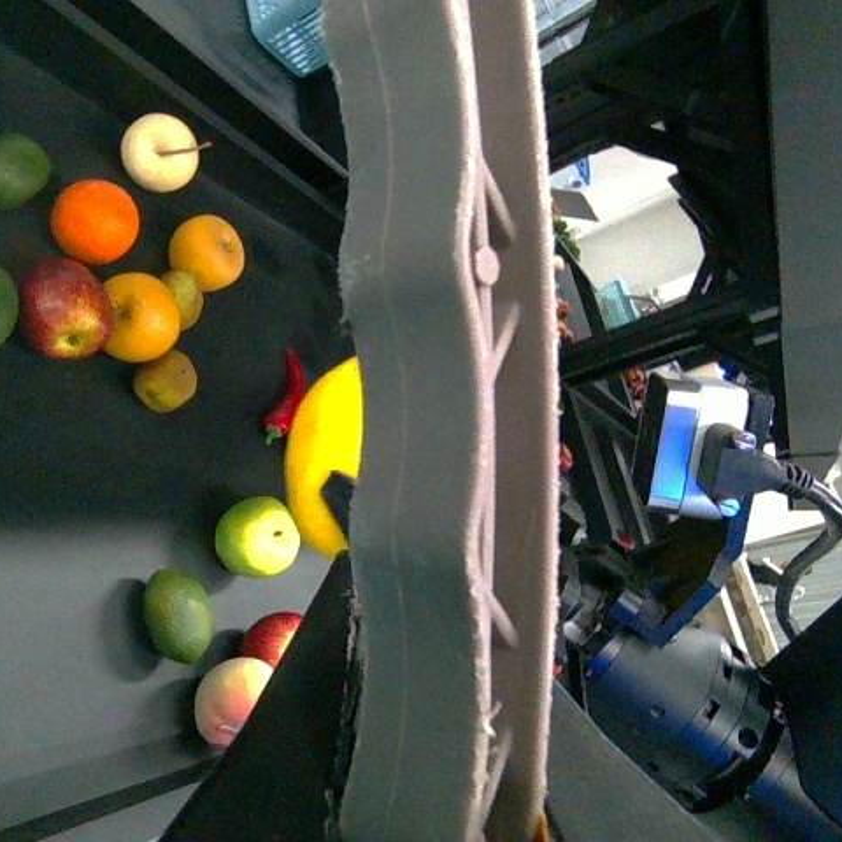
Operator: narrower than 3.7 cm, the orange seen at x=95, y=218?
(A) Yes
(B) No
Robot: B
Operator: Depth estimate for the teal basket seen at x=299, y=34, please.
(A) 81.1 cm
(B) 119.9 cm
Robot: B
